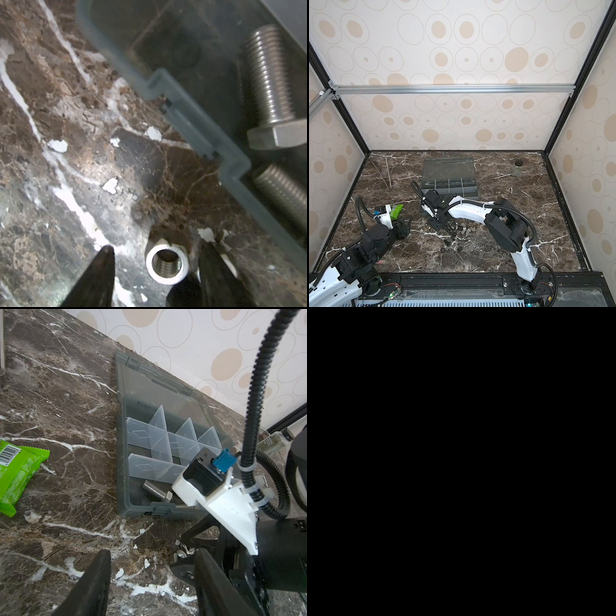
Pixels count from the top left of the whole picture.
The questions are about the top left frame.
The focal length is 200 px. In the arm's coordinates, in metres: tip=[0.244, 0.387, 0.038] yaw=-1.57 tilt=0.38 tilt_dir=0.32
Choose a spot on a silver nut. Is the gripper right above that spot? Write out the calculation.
Silver nut: at (166, 265)
Going straight down, the gripper lands at: (160, 227)
Error right in the picture ≈ 0.004 m
Error up in the picture ≈ -0.020 m
Picture right, in the arm's axes = (cos(yaw), sin(yaw)) = (cos(-1.57), sin(-1.57)) = (0.001, -1.000)
Picture up, in the arm's axes = (-sin(yaw), cos(yaw)) = (1.000, 0.001)
Move = error right × picture right + error up × picture up = 0.004 × (0.001, -1.000) + (-0.020) × (1.000, 0.001) = (-0.020, -0.004) m
Goal = tip + move = (0.244, 0.387) + (-0.020, -0.004) = (0.224, 0.383) m
Distance to move = √((-0.020)² + (-0.004)²) = 0.02040 m
Lined up (within 0.02 m)? 0.02040 ≥ 0.02, so no
